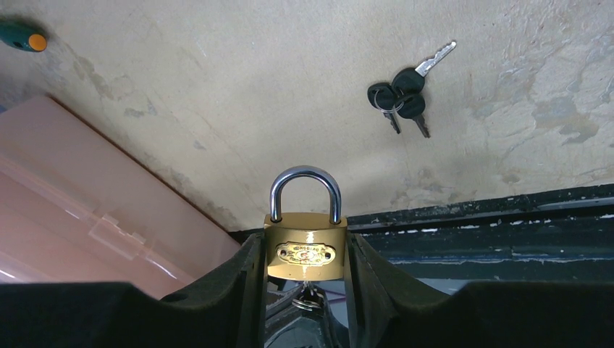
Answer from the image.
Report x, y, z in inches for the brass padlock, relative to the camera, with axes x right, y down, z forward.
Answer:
(-0.1, 0.9, 5.2)
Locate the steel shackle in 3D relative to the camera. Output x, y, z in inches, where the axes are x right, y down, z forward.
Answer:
(-0.1, -0.1, 5.1)
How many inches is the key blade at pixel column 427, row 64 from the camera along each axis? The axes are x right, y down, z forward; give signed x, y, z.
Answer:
(3.3, -3.2, 8.9)
